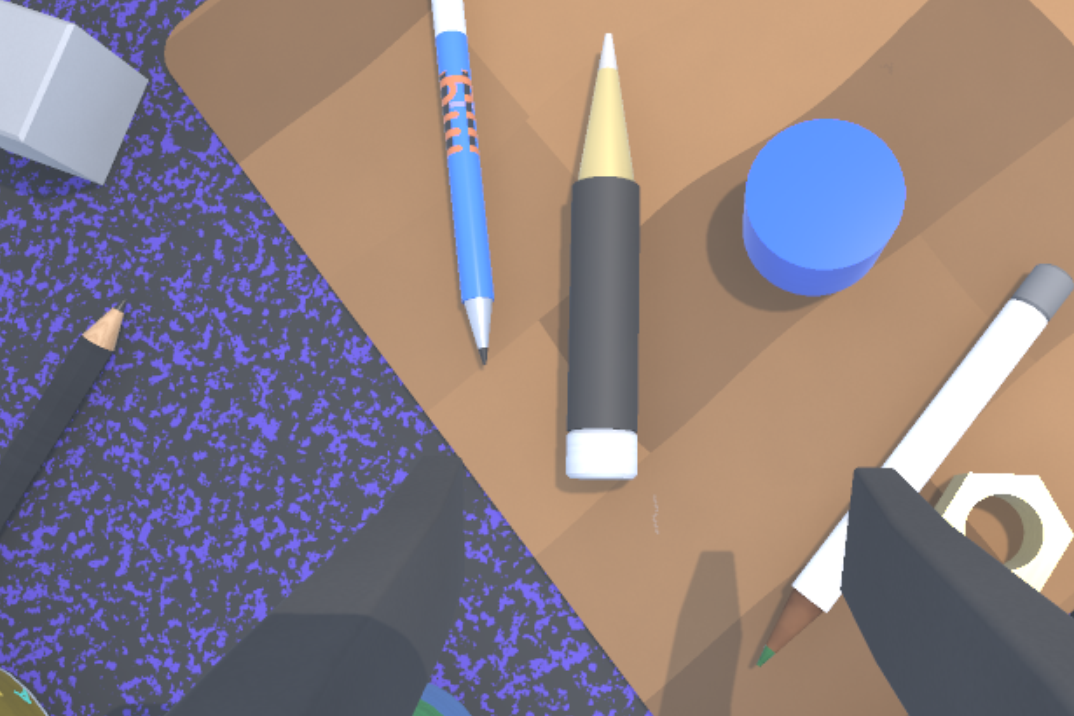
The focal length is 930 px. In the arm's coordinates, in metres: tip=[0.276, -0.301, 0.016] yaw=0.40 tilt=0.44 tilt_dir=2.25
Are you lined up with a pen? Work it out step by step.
Pen: pixel (933, 433)
Spot straight below the gripper: (674, 522)
Error right in the image ≈ 0.060 m
Error up in the image ≈ 0.023 m
Image right, in the arm's axes = (cos(yaw), sin(yaw)) = (cos(0.40), sin(0.40)) = (0.921, 0.389)
Image up, in the arm's axes = (-sin(yaw), cos(yaw)) = (-0.389, 0.921)
Move = error right · image right + error up · image up = 0.060 · (0.921, 0.389) + 0.023 · (-0.389, 0.921) = (0.046, 0.045) m
New position = tip + move = (0.276, -0.301) + (0.046, 0.045) = (0.322, -0.256) m
Length of the move = √(0.046² + 0.045²) = 0.064 m
Lined up (within 0.02 m)? 0.064 ≥ 0.02, so no
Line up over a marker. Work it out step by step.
Marker: pixel (605, 294)
Spot straight below the gripper: (674, 522)
Error right in the image ≈ -0.016 m
Error up in the image ≈ 0.054 m
Image right, in the arm's axes = (cos(yaw), sin(yaw)) = (cos(0.40), sin(0.40)) = (0.921, 0.389)
Image up, in the arm's axes = (-sin(yaw), cos(yaw)) = (-0.389, 0.921)
Move = error right · image right + error up · image up = -0.016 · (0.921, 0.389) + 0.054 · (-0.389, 0.921) = (-0.036, 0.044) m
New position = tip + move = (0.276, -0.301) + (-0.036, 0.044) = (0.240, -0.257) m
Length of the move = √((-0.036)² + 0.044²) = 0.057 m
Lined up to begin with (within 0.02 m)? 0.057 ≥ 0.02, so no
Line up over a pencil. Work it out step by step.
Pencil: pixel (20, 467)
Spot straight below the gripper: (674, 522)
Error right in the image ≈ -0.173 m
Error up in the image ≈ 0.009 m
Image right, in the arm's axes = (cos(yaw), sin(yaw)) = (cos(0.40), sin(0.40)) = (0.921, 0.389)
Image up, in the arm's axes = (-sin(yaw), cos(yaw)) = (-0.389, 0.921)
Move = error right · image right + error up · image up = -0.173 · (0.921, 0.389) + 0.009 · (-0.389, 0.921) = (-0.163, -0.059) m
New position = tip + move = (0.276, -0.301) + (-0.163, -0.059) = (0.113, -0.360) m
Length of the move = √((-0.163)² + (-0.059)²) = 0.173 m
Lined up to begin with (within 0.02 m)? 0.173 ≥ 0.02, so no
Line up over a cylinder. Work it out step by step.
Cylinder: pixel (821, 206)
Spot straight below the gripper: (674, 522)
Error right in the image ≈ 0.033 m
Error up in the image ≈ 0.072 m
Image right, in the arm's axes = (cos(yaw), sin(yaw)) = (cos(0.40), sin(0.40)) = (0.921, 0.389)
Image up, in the arm's axes = (-sin(yaw), cos(yaw)) = (-0.389, 0.921)
Move = error right · image right + error up · image up = 0.033 · (0.921, 0.389) + 0.072 · (-0.389, 0.921) = (0.002, 0.079) m
New position = tip + move = (0.276, -0.301) + (0.002, 0.079) = (0.278, -0.222) m
Length of the move = √(0.002² + 0.079²) = 0.079 m
Lined up to begin with (within 0.02 m)? 0.079 ≥ 0.02, so no
